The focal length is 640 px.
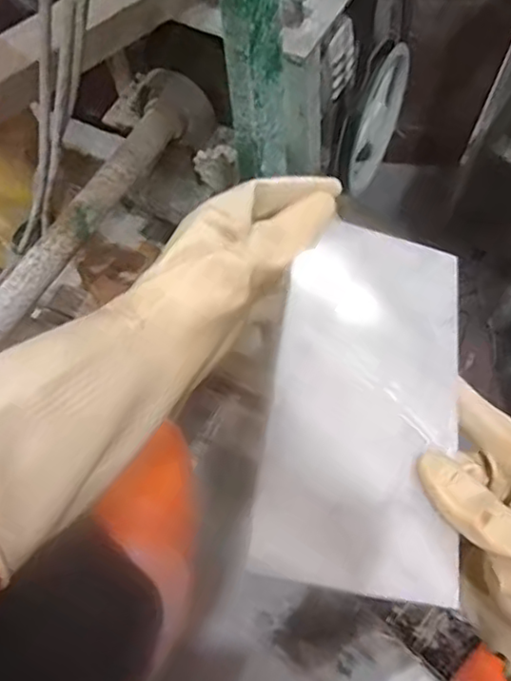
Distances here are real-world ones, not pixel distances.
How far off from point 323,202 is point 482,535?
18.9cm

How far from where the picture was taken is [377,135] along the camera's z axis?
2.923 ft

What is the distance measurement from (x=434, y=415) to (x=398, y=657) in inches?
34.54

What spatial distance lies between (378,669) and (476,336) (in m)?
0.67

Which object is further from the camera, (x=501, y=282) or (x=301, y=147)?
(x=501, y=282)

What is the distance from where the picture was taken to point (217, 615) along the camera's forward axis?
104.6 centimetres

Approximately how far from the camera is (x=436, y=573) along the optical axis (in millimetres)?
294

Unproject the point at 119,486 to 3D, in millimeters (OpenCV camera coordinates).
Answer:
(-133, 143, 647)

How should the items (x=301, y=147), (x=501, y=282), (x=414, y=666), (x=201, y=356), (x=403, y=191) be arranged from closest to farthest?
(x=201, y=356) → (x=301, y=147) → (x=414, y=666) → (x=501, y=282) → (x=403, y=191)

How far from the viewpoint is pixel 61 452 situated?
11.36 inches

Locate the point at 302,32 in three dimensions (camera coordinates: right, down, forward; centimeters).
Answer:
(5.1, -33.7, 68.2)

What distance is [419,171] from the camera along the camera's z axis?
58.80 inches

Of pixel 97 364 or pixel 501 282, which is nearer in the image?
pixel 97 364

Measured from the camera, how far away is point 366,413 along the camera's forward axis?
31.5cm

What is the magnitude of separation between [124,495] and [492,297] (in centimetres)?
95.0

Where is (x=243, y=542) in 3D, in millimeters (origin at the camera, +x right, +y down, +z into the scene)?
(-18, 328, 1054)

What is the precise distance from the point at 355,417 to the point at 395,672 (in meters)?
0.90

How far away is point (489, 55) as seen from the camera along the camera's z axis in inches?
45.86

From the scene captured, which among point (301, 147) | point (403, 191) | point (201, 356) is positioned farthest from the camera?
point (403, 191)

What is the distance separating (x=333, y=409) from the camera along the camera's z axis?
313 millimetres

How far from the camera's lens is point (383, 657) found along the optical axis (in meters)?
1.05

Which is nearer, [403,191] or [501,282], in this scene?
[501,282]

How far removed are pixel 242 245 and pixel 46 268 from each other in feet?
1.34
